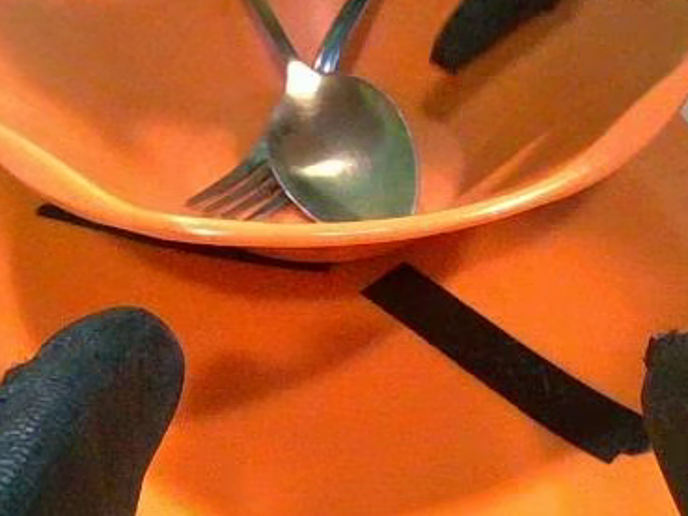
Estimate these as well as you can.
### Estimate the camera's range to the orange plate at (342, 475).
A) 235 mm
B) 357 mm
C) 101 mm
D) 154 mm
D

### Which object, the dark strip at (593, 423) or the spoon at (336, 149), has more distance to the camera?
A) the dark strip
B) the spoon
B

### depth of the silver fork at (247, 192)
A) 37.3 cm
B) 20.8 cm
B

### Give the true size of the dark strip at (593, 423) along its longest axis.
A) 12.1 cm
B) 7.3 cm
B

